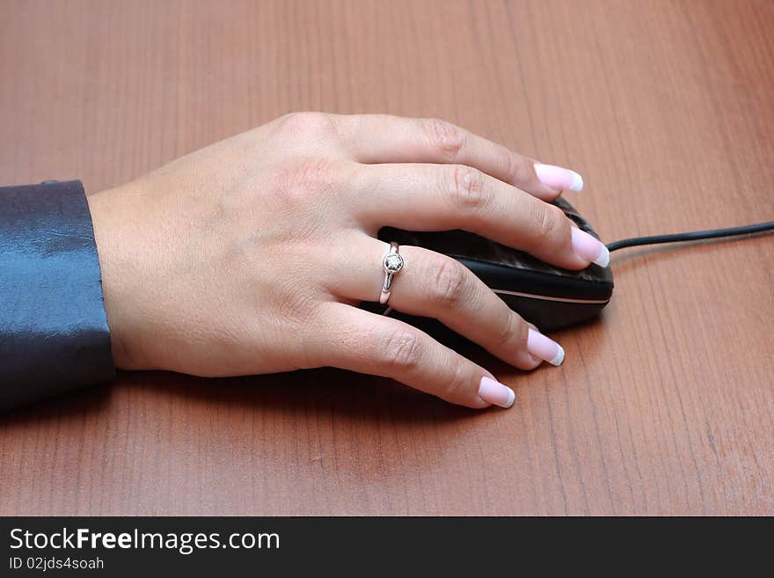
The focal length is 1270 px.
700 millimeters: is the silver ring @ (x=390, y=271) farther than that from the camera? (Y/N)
N
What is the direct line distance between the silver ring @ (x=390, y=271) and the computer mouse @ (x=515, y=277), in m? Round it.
Close to 0.05 meters.
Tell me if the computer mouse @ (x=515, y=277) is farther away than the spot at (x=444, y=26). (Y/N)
N
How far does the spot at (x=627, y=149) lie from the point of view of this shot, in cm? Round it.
Maybe 51 centimeters.
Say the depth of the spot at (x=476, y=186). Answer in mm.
About 437 millimeters from the camera.
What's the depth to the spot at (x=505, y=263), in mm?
442 millimeters or so.
